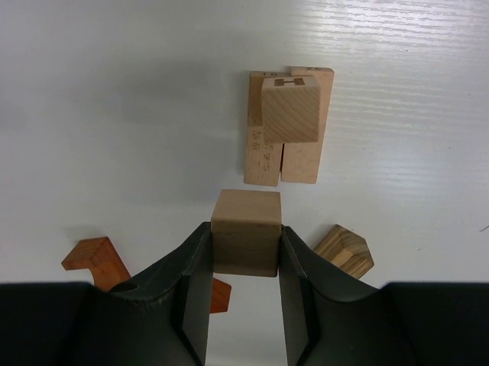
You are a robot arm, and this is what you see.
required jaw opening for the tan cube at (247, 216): 2.9 centimeters.
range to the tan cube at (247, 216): 12.9 centimeters.
